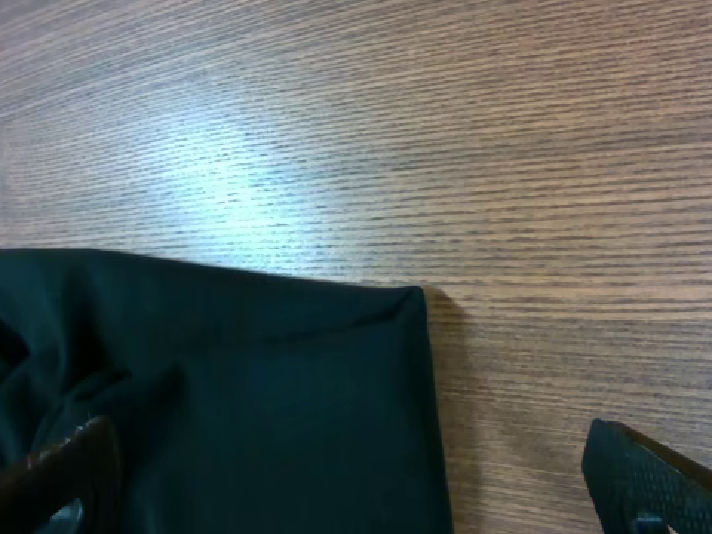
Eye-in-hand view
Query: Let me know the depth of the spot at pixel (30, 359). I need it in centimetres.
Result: 22.3 cm
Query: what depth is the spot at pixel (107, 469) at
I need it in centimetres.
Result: 8.9 cm
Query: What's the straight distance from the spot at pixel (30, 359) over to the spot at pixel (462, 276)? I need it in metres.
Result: 0.200 m
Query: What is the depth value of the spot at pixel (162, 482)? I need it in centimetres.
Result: 19.4 cm
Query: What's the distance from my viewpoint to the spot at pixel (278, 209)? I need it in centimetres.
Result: 18.7 cm
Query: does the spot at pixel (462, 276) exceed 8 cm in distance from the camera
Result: Yes
